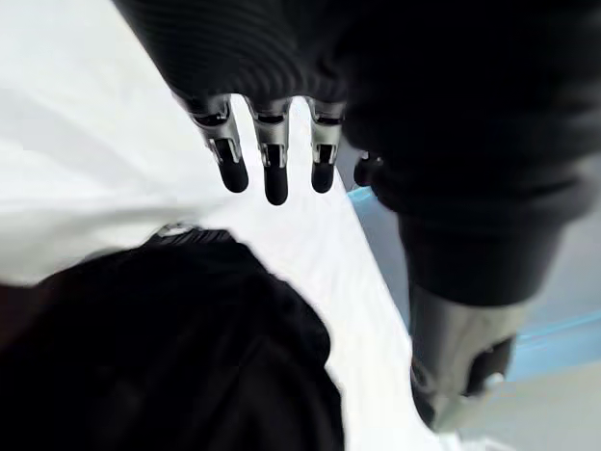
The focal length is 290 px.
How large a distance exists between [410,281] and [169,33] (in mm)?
83

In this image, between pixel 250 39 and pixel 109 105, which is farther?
pixel 109 105

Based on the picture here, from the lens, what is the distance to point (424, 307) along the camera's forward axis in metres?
0.07

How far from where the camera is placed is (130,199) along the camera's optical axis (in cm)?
27.2

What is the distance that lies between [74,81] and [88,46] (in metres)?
0.06

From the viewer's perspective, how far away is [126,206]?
0.27 metres

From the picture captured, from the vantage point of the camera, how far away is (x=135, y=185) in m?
0.29

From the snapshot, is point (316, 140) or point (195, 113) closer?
point (195, 113)

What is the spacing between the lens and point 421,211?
60mm

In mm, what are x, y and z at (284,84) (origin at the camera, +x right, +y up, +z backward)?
(-4, 40, -84)

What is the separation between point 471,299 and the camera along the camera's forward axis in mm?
61

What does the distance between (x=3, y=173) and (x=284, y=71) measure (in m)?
0.17

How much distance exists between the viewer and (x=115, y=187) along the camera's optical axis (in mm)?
258

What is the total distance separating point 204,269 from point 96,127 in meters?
0.19

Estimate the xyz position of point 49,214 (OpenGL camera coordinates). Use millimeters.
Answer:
(-152, 6, -183)

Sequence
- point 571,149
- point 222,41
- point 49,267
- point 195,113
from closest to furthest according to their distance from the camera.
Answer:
point 571,149
point 222,41
point 195,113
point 49,267

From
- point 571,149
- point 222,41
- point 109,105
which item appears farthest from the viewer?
point 109,105

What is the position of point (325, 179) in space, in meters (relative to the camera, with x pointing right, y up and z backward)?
(0.018, 0.033, -0.208)

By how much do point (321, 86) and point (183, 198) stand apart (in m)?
0.31

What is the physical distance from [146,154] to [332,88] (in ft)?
0.99

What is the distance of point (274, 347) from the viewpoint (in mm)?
140

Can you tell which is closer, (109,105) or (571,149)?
(571,149)

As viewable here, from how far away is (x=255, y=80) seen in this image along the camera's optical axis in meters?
0.09
